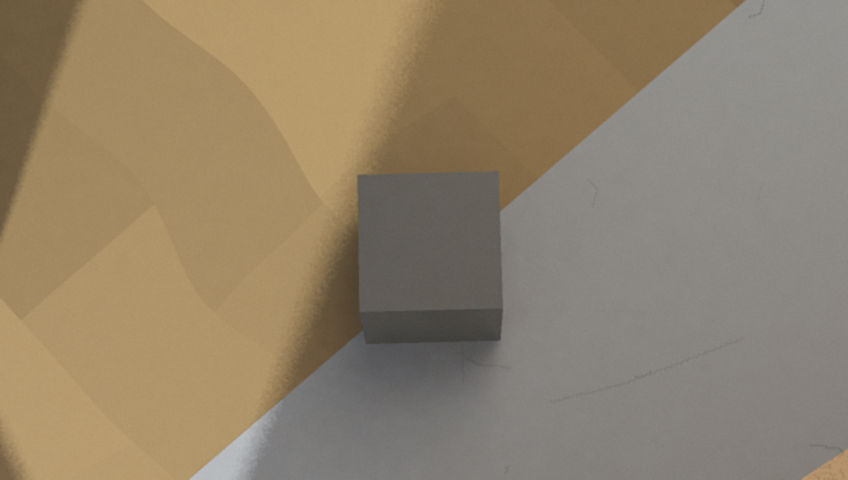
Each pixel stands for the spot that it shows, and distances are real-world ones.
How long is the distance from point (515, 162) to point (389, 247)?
0.219ft

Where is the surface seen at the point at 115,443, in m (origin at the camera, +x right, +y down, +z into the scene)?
(-0.091, 0.060, 0.640)

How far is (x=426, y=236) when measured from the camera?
0.614m

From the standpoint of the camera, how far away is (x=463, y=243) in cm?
61.3

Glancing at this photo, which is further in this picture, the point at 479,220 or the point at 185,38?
the point at 185,38

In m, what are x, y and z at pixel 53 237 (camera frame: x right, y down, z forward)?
(-0.112, -0.001, 0.658)

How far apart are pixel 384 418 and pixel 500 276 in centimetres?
6.2

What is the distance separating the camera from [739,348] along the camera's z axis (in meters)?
0.645

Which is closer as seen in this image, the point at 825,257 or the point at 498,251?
the point at 498,251

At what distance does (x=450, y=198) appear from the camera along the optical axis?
0.617 meters

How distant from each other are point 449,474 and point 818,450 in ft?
0.356

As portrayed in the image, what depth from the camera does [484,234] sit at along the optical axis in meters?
0.614

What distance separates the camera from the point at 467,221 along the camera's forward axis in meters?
0.615

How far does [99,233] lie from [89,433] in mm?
61

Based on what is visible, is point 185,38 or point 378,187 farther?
point 185,38

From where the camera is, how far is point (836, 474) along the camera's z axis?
1.354 feet

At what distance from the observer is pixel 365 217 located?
61.5cm

